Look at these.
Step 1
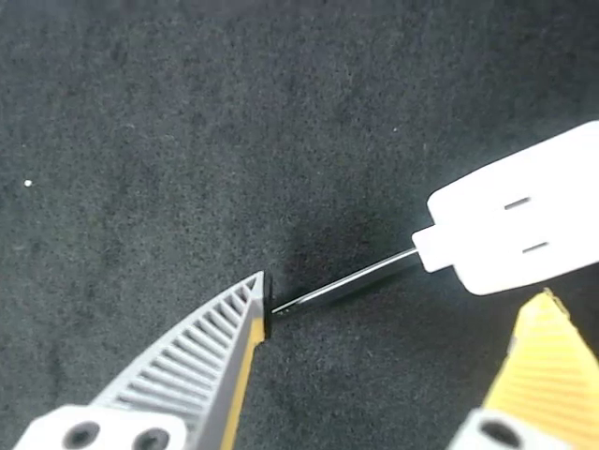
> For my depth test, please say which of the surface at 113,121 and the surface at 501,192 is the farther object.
the surface at 113,121
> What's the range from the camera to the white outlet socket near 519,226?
10.3 centimeters
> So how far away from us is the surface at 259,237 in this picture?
13.2 centimeters
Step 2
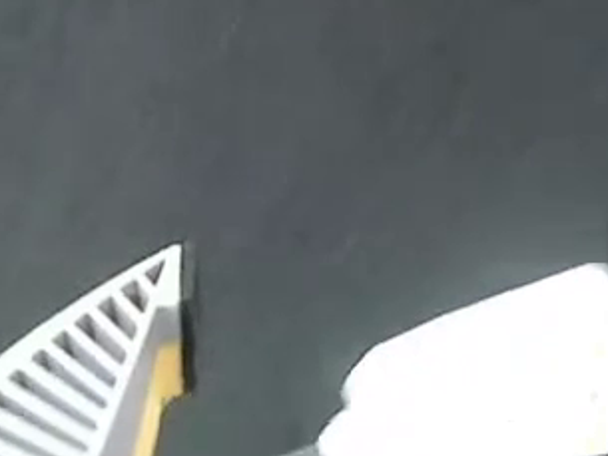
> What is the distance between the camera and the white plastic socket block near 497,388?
17.3 centimeters
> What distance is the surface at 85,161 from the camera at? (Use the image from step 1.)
13.5 centimeters
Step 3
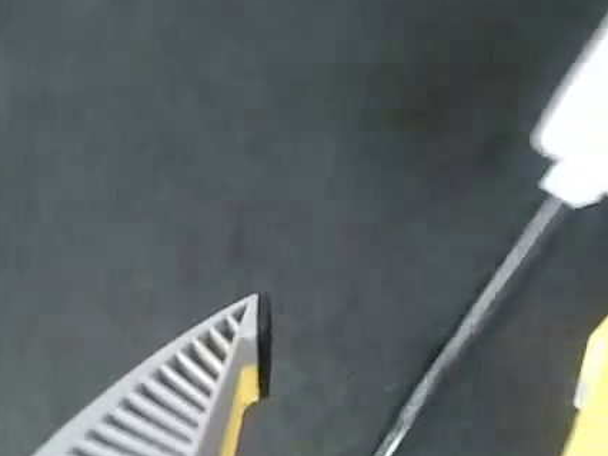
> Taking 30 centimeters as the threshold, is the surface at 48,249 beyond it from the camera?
no
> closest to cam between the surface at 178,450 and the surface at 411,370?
the surface at 178,450
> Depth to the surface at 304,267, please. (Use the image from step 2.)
20.1 centimeters
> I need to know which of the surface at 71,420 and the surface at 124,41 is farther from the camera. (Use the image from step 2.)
the surface at 124,41
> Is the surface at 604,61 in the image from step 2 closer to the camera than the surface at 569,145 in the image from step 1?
no
